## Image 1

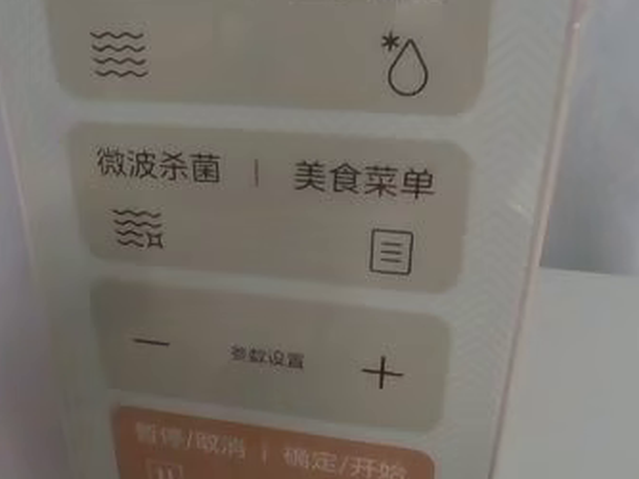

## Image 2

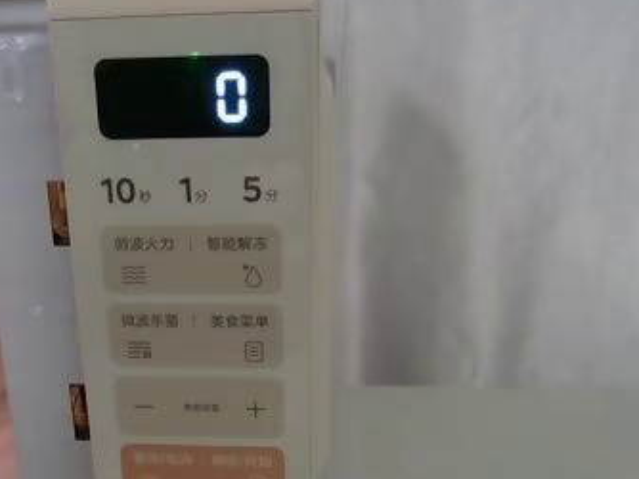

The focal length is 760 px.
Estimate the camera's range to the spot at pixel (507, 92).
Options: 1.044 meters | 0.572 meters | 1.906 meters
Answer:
0.572 meters
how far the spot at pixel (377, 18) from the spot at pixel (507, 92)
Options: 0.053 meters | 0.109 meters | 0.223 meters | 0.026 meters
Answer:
0.109 meters
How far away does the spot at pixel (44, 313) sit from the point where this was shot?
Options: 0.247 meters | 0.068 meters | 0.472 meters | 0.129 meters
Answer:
0.247 meters
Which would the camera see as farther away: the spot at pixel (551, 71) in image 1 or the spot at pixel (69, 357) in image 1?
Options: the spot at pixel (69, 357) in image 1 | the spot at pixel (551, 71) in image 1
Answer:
the spot at pixel (69, 357) in image 1
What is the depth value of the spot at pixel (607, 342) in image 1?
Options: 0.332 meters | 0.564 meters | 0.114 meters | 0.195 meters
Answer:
0.332 meters
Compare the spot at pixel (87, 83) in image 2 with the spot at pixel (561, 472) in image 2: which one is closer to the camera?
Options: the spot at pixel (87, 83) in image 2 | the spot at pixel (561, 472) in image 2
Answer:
the spot at pixel (87, 83) in image 2
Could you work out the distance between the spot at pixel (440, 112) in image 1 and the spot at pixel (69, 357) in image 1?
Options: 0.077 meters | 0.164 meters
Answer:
0.077 meters
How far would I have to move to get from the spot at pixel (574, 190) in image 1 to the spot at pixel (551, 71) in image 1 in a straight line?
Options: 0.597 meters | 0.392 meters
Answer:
0.392 meters
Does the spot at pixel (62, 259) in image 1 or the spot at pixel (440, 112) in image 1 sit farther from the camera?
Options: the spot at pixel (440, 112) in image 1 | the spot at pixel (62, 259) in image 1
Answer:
the spot at pixel (62, 259) in image 1
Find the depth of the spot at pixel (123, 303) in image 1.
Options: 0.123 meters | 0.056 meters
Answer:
0.123 meters
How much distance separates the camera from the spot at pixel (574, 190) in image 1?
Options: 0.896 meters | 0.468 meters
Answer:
0.468 meters
